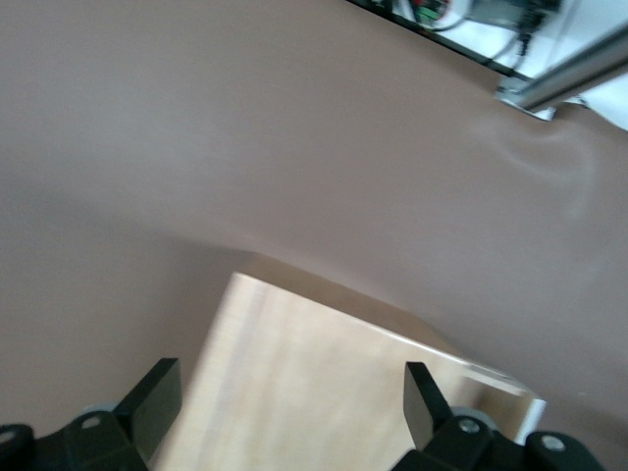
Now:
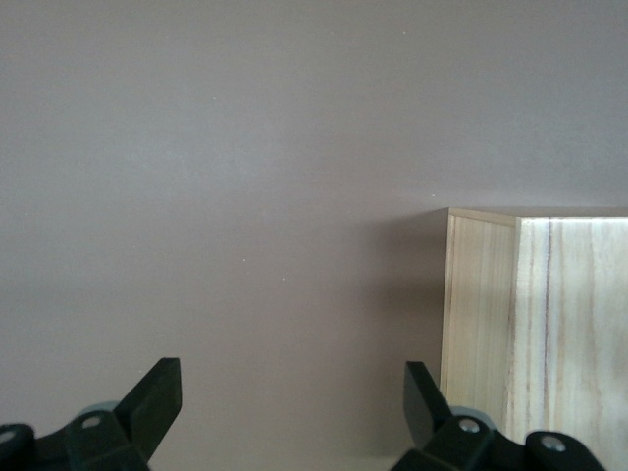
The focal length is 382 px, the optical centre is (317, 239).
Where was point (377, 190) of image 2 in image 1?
[200, 213]
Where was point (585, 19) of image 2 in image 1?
[429, 139]
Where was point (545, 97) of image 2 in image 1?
[376, 190]
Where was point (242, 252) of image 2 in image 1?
[54, 221]
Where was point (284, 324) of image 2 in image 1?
[66, 304]
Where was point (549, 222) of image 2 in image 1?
[264, 286]
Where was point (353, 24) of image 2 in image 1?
[233, 60]
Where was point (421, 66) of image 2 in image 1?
[279, 120]
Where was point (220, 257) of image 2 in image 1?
[30, 217]
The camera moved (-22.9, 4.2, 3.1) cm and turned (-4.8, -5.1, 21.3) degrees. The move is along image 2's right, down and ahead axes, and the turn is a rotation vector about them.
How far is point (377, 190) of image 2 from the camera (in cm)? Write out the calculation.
Match in image 1: (200, 213)
Lens distortion: small
With the camera's turn undone = (200, 213) rotated by (4.8, 5.1, -21.3) degrees = (228, 220)
Parallax in x = 228 - 377 = -149 px
Pixels from centre = 228 - 317 = -89 px
Depth = (focal length * move right - pixels from centre * move ahead) / parallax = (382 * (-22.9) - (-89) * 3.1) / (-149) = (-8747.8 - (-275.9)) / (-149) = -8471.9 / (-149) = 56.9 cm
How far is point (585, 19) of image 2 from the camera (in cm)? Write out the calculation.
Match in image 1: (429, 139)
Lens distortion: small
With the camera's turn undone = (429, 139) rotated by (4.8, 5.1, -21.3) degrees = (417, 59)
Parallax in x = 417 - 585 = -168 px
Pixels from centre = 417 - 317 = 100 px
Depth = (focal length * move right - pixels from centre * move ahead) / parallax = (382 * (-22.9) - 100 * 3.1) / (-168) = (-8747.8 - 310) / (-168) = -9057.8 / (-168) = 53.9 cm
